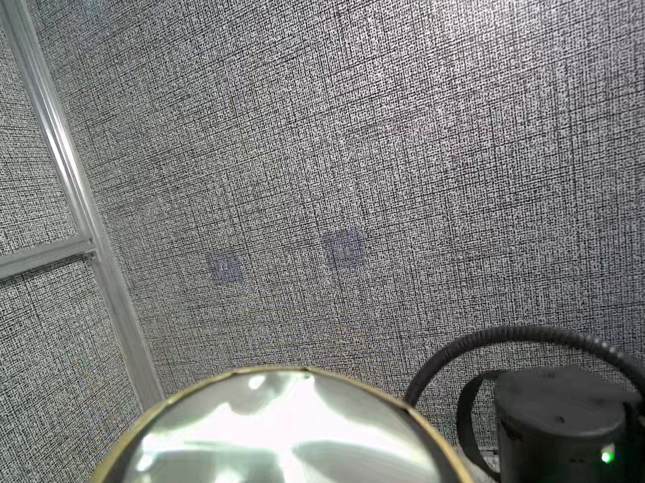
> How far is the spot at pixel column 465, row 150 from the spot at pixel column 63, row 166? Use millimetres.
about 721 millimetres
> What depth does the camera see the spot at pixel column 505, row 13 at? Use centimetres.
about 49.4 centimetres
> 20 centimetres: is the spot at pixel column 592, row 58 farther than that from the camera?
yes
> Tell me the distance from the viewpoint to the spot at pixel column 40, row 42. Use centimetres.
about 58.5 centimetres
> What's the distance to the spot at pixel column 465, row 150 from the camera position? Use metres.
about 0.536 metres
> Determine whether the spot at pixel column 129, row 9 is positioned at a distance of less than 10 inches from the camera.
no
